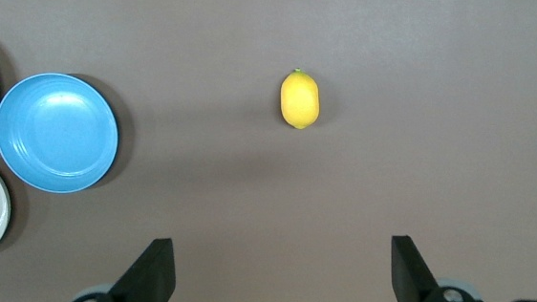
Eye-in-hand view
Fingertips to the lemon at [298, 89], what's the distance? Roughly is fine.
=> approximately 39cm
